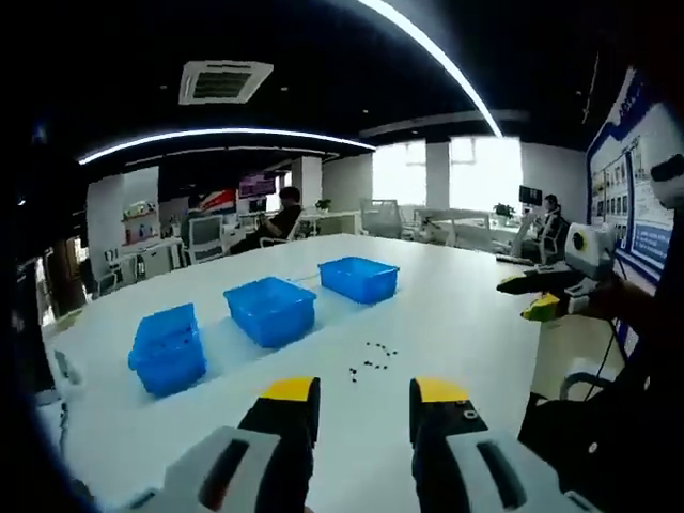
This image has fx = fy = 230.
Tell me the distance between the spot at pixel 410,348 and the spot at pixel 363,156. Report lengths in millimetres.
5249 mm.
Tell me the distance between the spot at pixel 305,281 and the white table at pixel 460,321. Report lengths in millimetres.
384 mm.
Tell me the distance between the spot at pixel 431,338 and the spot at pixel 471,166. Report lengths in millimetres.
4824 mm.
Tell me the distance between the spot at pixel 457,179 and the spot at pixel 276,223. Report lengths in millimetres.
3862 mm.
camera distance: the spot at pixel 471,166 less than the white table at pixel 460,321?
No.
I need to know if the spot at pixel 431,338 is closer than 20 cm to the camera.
No.
